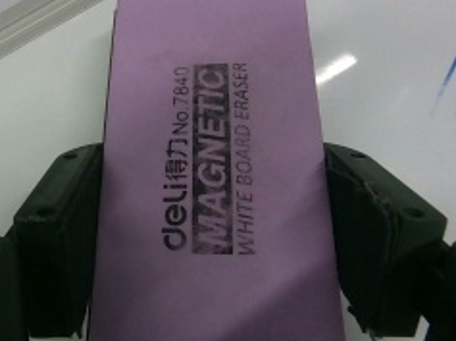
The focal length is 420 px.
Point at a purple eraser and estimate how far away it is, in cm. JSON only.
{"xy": [216, 316], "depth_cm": 7.6}
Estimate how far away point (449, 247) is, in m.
0.066
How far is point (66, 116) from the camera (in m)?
0.135
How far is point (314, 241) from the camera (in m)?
0.079
